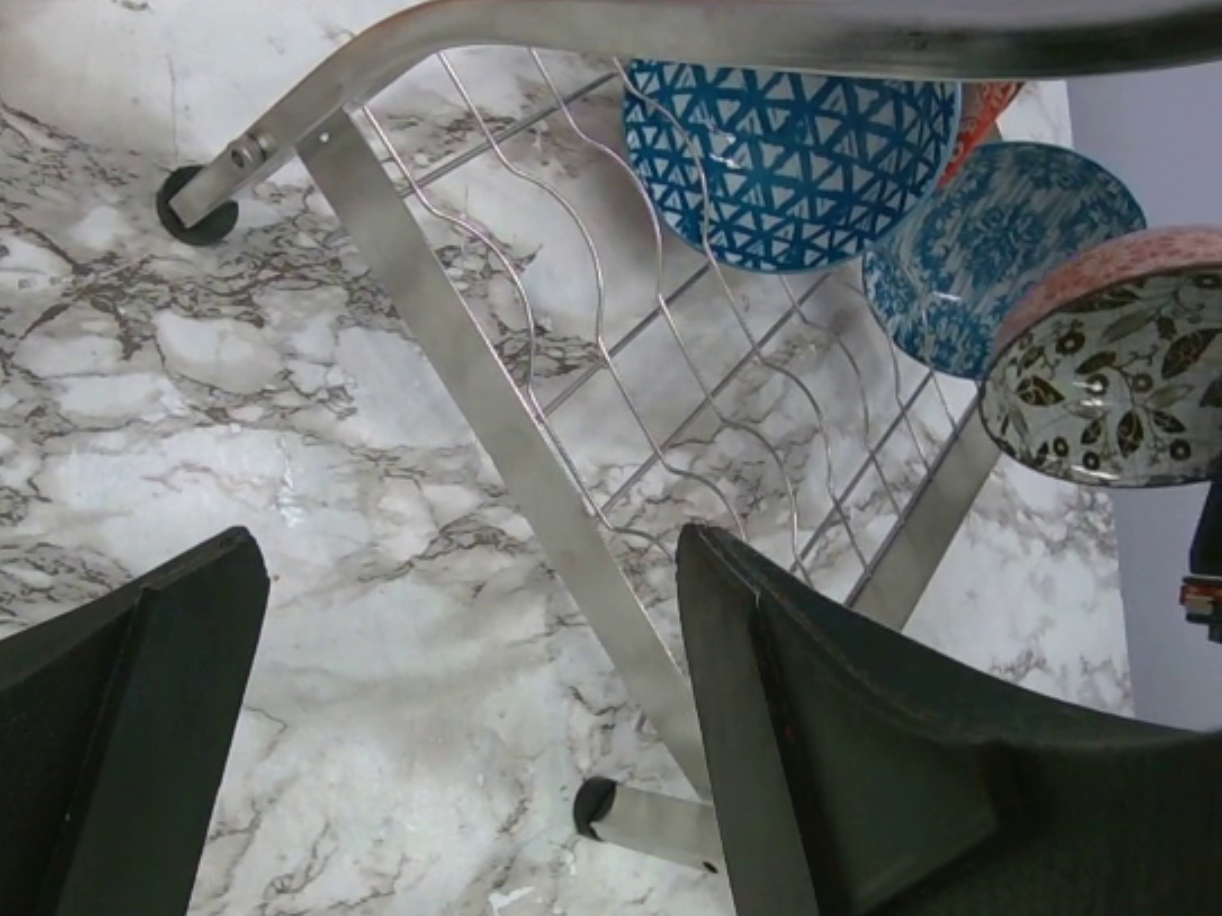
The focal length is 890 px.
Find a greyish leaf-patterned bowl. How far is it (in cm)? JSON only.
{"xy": [1106, 372], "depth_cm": 32.3}
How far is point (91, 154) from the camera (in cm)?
25.5
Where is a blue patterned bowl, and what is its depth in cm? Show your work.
Position in the image: (815, 163)
Opposite edges: (630, 159), (936, 183)
Apparent size = √((936 − 630)² + (183 − 159)²) = 307 px
True size ≈ 11.4 cm
Depth = focal length × true size ÷ apparent size = 890 × 11.4 ÷ 307 = 33.0 cm
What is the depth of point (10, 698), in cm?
7.7
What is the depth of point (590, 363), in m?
0.368
